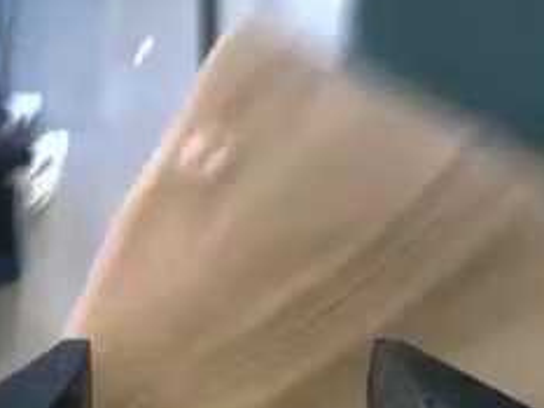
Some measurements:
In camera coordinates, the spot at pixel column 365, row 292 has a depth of 14.3 cm.
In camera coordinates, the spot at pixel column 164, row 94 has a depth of 205.4 cm.
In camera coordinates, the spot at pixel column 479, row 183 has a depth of 14.4 cm.
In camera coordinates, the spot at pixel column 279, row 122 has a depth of 14.4 cm.
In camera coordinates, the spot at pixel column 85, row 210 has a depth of 236.9 cm.
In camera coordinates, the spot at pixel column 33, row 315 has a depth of 265.0 cm.
